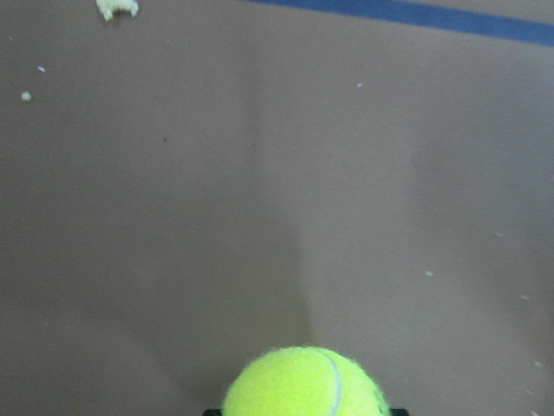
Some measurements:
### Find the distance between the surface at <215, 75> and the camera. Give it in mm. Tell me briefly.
Estimated at 176 mm.

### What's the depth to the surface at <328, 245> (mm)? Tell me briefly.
Roughly 189 mm.

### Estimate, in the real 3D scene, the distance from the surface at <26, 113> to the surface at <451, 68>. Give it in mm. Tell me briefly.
Straight line: 189 mm.

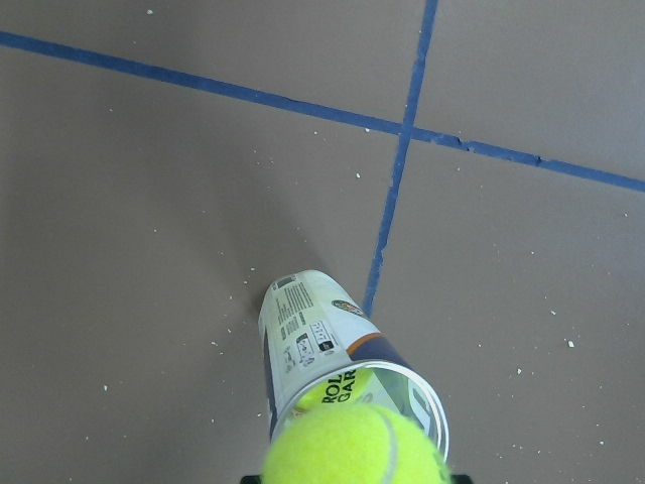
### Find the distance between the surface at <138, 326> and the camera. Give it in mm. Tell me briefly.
Estimated at 378 mm.

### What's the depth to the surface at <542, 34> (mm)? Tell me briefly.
Roughly 395 mm.

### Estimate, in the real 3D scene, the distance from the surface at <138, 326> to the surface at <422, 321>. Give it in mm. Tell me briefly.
Straight line: 241 mm.

